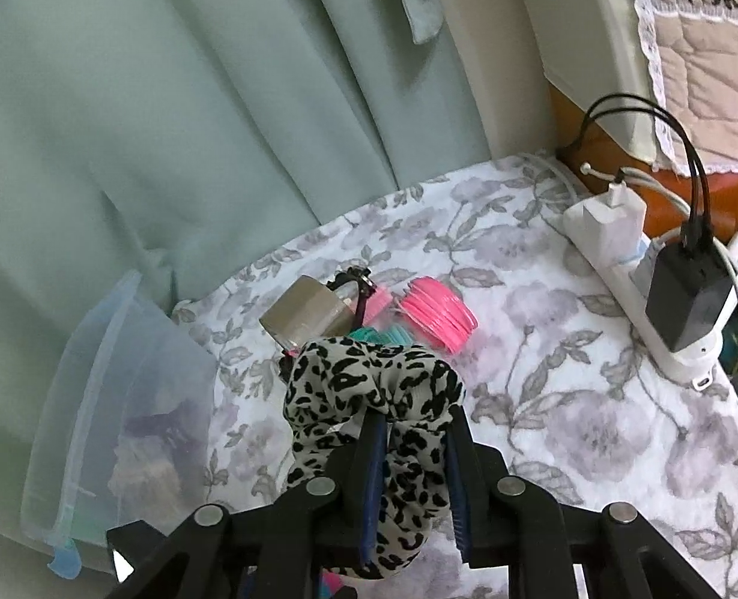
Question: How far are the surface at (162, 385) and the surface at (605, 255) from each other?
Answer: 0.425 meters

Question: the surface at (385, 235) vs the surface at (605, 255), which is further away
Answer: the surface at (385, 235)

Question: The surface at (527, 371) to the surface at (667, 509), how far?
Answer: 0.146 meters

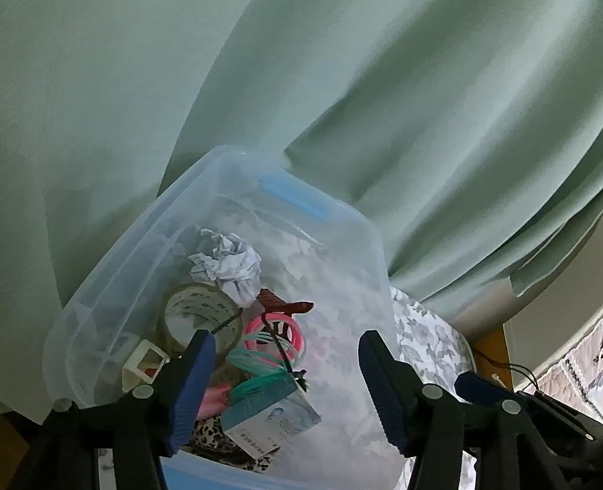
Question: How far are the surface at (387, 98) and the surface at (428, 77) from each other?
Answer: 0.068 meters

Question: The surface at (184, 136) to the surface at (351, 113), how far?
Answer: 0.233 meters

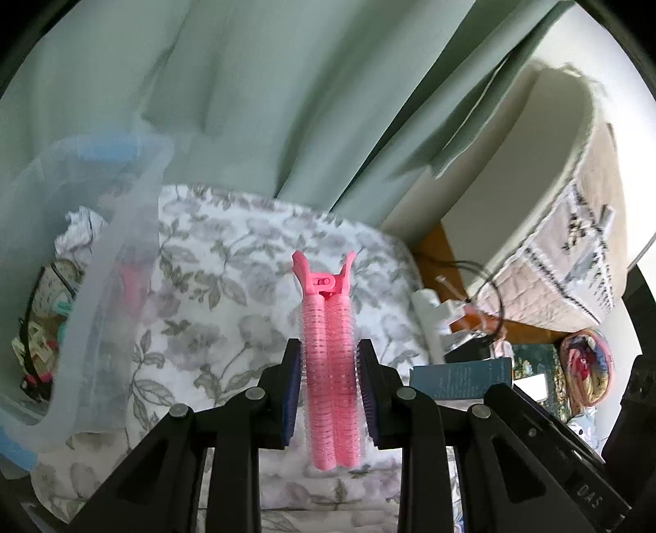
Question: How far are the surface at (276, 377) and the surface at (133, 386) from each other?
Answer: 0.228 meters

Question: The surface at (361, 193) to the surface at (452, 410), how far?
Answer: 0.424 meters

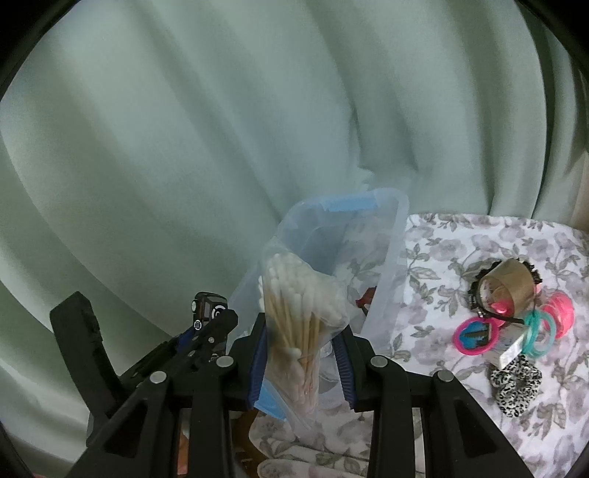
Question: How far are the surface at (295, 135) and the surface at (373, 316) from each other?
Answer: 0.329 meters

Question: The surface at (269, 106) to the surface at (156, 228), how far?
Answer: 0.269 meters

